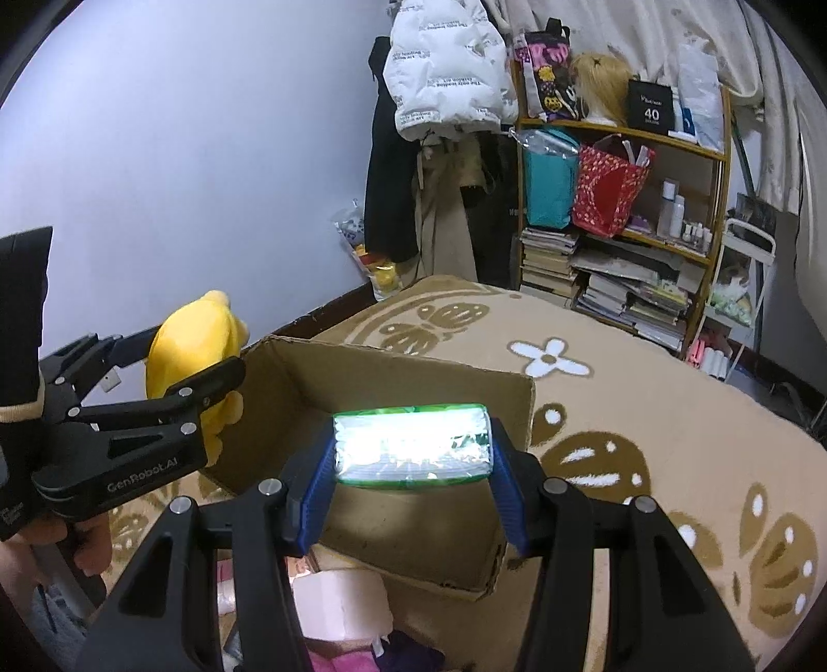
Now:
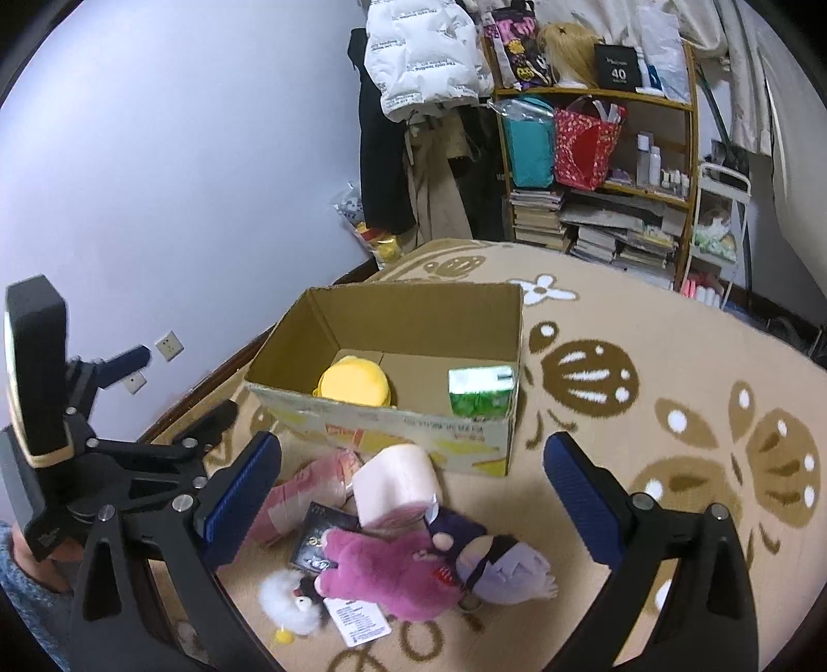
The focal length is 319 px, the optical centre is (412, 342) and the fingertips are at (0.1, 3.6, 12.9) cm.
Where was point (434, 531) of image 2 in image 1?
[381, 666]
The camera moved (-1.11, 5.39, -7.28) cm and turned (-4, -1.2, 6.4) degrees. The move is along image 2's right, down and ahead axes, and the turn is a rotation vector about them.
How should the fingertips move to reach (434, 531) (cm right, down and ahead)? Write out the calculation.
In image 1: (381, 666)
Lens distortion: too large to triangulate
Depth ~ 20.3 cm
Right of the camera ~ 1.6 cm
Down from the camera ~ 13.8 cm
Offset = (right, down, depth) - fingertips = (1.6, 13.8, 20.3) - (0.1, 3.6, 12.9) = (1.5, 10.2, 7.4) cm
Would the fingertips close on that exact spot? no
